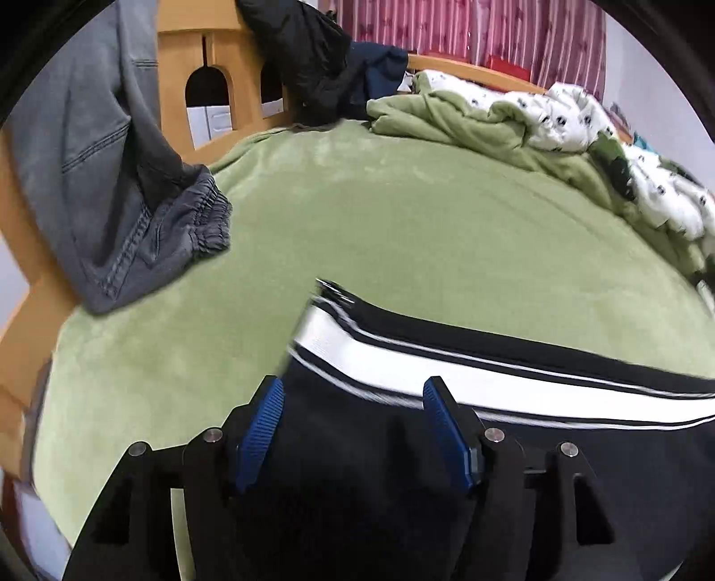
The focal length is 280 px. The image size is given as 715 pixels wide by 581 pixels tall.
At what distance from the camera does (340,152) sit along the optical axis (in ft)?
1.541

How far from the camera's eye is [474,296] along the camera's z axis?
23.1 centimetres

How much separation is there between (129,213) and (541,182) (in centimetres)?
76.4

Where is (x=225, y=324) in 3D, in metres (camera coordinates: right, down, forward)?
(-0.101, 0.011, 0.201)

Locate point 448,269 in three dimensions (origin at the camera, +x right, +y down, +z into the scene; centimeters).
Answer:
(9.2, -4.0, 25.3)

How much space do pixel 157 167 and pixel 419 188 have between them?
1.184 ft

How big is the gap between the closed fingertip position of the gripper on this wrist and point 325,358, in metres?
0.037

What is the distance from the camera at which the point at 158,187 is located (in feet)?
0.843

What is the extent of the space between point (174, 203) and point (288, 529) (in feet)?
1.183

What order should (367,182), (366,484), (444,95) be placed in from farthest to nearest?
(444,95), (367,182), (366,484)

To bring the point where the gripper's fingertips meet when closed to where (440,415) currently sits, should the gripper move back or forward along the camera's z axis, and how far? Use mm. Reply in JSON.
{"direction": "back", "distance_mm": 37}

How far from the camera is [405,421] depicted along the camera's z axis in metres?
0.150

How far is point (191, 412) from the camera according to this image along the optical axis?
149mm

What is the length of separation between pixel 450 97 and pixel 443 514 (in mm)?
786

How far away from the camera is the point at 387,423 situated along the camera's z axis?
150mm

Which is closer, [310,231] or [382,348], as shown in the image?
[382,348]

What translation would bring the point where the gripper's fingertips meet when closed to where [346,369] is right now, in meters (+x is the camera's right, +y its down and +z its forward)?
(-0.004, 0.001, 0.034)

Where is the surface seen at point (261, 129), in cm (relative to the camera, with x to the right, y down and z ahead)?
(-22.1, -43.4, 52.9)

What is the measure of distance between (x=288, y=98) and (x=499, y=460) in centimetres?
84.8

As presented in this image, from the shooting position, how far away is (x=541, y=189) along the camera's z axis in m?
0.442

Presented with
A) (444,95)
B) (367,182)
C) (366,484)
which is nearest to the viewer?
(366,484)

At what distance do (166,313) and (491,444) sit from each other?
24.8cm

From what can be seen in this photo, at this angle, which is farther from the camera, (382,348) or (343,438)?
(382,348)

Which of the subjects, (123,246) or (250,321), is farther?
(123,246)

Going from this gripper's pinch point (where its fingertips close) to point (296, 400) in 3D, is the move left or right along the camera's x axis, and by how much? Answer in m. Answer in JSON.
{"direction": "left", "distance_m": 0.034}

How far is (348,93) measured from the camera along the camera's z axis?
0.596m

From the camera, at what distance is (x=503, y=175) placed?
0.462m
